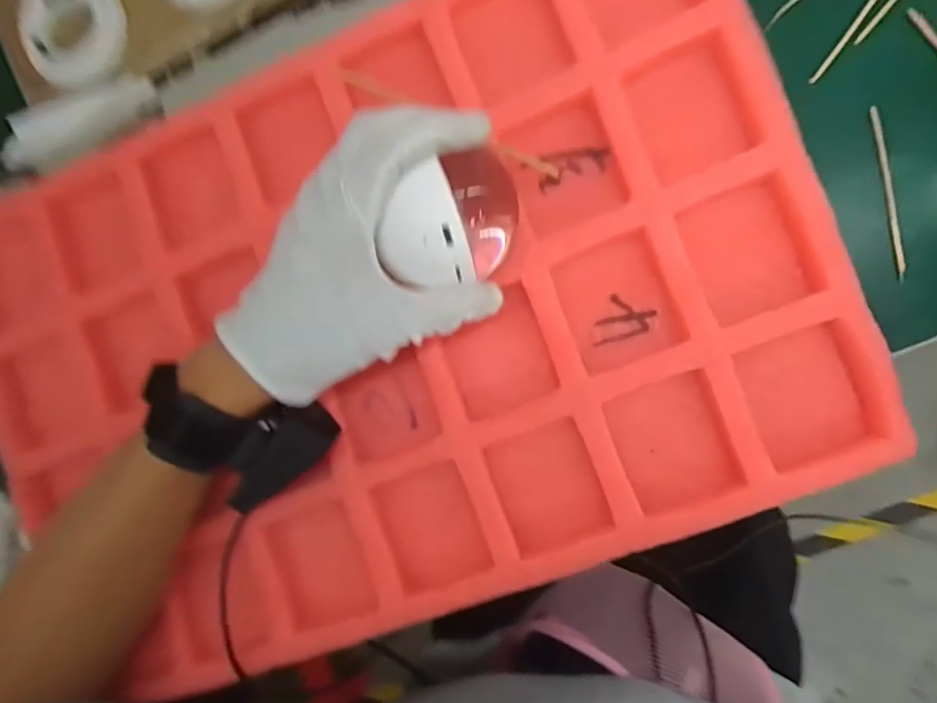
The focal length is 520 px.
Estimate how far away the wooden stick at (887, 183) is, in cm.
27.9
